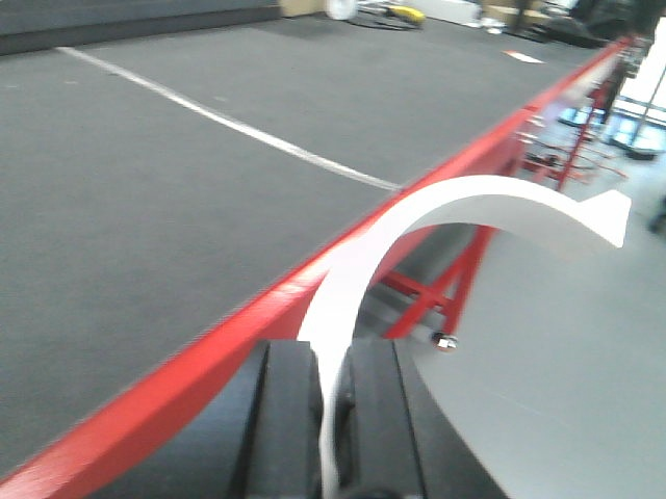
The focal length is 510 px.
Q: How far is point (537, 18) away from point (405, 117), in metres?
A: 1.439 m
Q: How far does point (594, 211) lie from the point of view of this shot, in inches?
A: 7.4 in
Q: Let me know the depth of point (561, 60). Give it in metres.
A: 1.645 m
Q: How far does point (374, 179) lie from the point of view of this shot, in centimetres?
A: 78.3 cm
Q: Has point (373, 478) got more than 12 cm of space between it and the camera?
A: Nope
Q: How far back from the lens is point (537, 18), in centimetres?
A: 210.8 cm
